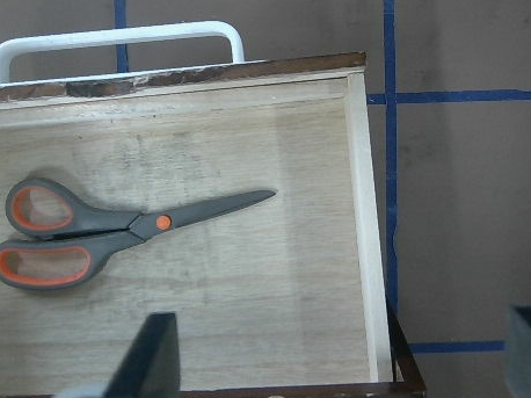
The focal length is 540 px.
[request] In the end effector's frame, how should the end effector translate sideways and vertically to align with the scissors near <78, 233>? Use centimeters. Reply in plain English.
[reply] The sideways and vertical offset from the gripper's axis to the scissors near <78, 233> is 16.7 cm left and 3.9 cm down.
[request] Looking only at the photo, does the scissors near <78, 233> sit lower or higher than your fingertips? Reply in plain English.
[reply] The scissors near <78, 233> is higher in the photo.
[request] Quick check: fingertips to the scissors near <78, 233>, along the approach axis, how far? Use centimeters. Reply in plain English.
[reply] The gripper's remaining advance to be level with the scissors near <78, 233> is 21.4 cm.
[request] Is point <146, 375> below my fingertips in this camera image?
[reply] Yes.
